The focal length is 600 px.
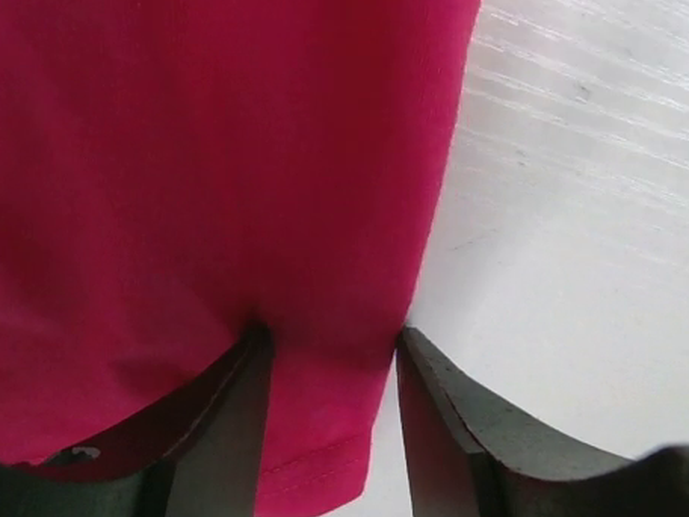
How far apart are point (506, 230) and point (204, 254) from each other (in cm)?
6.2

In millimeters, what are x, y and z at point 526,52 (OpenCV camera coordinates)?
(28, -32, 96)

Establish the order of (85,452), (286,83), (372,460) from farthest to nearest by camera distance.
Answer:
(372,460), (286,83), (85,452)

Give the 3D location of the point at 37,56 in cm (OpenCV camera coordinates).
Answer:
(-5.0, -3.2, 9.6)

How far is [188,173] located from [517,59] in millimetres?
60

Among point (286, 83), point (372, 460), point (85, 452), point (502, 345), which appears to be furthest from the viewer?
point (372, 460)

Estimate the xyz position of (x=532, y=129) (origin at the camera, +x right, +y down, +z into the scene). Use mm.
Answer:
(33, -22, 106)

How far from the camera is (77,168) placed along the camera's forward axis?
0.355ft

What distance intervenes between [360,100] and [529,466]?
0.063m

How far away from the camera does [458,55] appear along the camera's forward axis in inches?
3.78

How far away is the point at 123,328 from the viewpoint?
13.1cm

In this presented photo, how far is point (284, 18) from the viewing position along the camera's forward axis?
94 millimetres

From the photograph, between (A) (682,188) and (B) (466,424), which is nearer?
(B) (466,424)

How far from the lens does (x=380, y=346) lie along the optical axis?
0.142 m

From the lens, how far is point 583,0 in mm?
91

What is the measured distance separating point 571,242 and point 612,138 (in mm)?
25

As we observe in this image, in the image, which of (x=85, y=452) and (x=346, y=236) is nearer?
(x=85, y=452)

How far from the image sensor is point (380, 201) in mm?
114

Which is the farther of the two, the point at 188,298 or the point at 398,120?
the point at 188,298

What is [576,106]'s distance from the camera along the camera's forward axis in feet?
0.339

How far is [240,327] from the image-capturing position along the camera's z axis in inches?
5.36

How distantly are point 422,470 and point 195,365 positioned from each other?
0.061 meters
